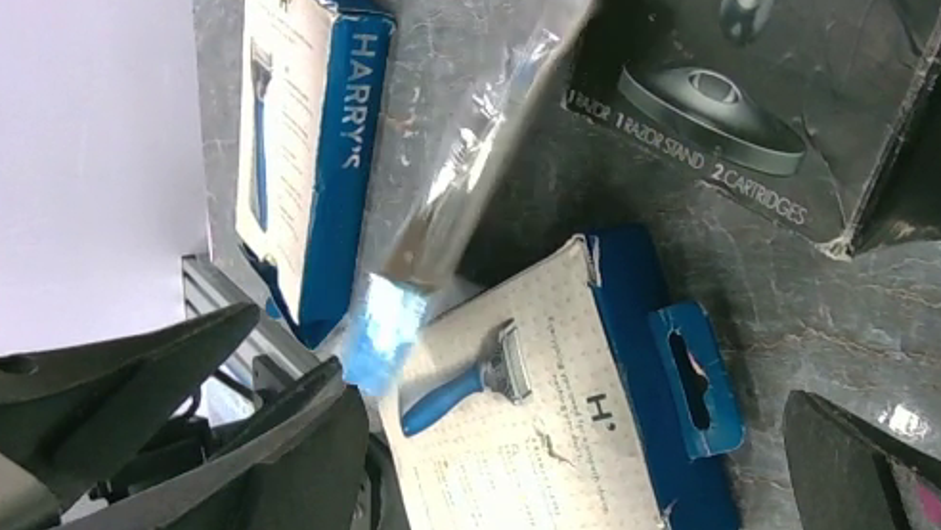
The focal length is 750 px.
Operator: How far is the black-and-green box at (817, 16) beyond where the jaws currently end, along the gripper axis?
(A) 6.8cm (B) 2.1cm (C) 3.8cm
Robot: A
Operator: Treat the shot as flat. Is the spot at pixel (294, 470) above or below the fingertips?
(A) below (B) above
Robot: A
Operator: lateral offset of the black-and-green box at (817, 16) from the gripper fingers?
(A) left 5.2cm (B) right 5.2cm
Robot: B
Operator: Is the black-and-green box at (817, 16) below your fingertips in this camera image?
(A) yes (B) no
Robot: B
